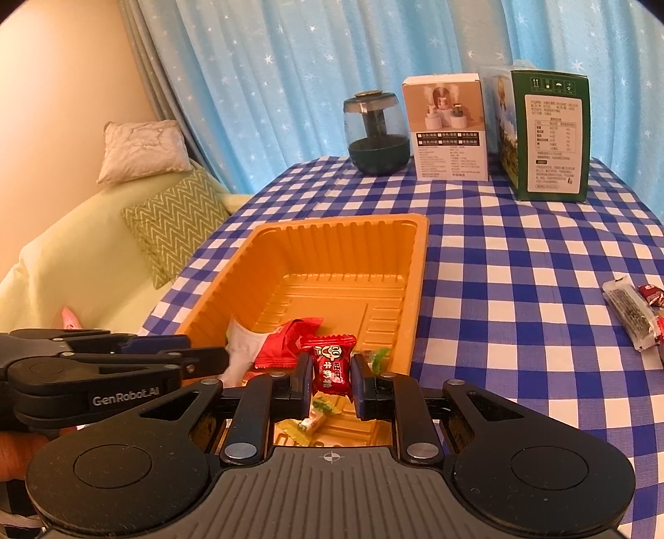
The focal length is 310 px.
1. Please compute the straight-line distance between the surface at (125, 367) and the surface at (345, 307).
24.2 centimeters.
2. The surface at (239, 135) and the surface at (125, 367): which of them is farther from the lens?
The surface at (239, 135).
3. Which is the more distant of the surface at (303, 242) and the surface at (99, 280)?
The surface at (99, 280).
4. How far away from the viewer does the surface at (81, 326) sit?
98.5 centimeters.
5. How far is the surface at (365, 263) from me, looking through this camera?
35.7 centimeters.
